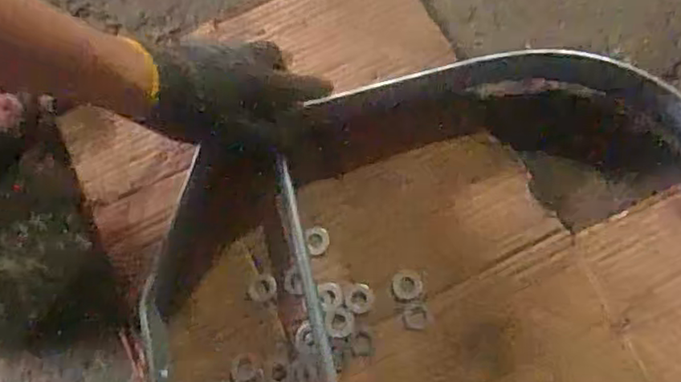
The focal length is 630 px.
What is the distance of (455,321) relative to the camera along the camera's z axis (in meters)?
0.530

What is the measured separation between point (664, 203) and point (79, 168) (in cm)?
53.7

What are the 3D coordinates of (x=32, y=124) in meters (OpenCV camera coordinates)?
(-0.293, -0.063, 0.602)

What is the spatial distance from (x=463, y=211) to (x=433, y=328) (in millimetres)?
106

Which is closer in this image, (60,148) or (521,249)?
(521,249)

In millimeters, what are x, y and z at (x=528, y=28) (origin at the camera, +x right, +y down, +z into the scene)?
(185, -161, 624)

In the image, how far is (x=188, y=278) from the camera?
0.558 metres

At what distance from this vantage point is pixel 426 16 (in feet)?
2.044

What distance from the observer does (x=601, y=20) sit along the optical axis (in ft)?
2.062

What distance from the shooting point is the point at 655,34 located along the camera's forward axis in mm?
624

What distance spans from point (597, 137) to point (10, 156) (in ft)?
1.828

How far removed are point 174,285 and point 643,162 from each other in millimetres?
438

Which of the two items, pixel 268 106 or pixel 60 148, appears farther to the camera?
pixel 60 148

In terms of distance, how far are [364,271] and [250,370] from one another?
127mm

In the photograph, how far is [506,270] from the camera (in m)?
0.543

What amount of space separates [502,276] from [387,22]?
27.0 cm

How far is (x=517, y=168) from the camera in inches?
22.29

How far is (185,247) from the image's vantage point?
563 millimetres

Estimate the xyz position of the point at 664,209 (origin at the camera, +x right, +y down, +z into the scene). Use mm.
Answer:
(287, 16, 559)

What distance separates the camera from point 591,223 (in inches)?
21.85
